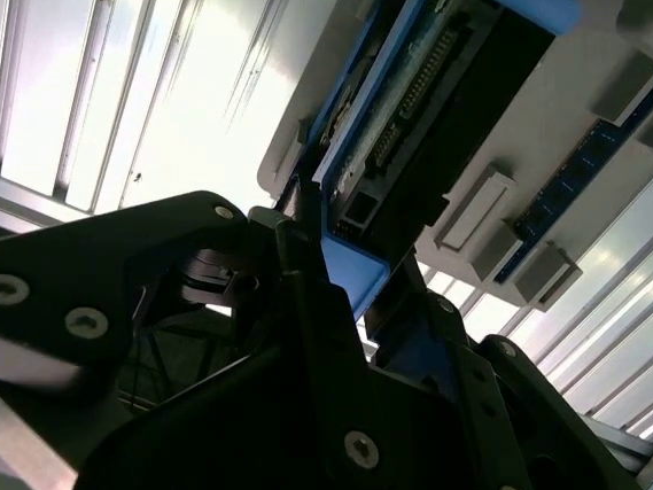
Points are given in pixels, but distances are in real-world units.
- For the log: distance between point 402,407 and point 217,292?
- Estimated: 5 cm.
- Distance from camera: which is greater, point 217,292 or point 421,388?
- Point 217,292 sits farther back.
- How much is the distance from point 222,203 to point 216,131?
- My estimate is 17 cm.
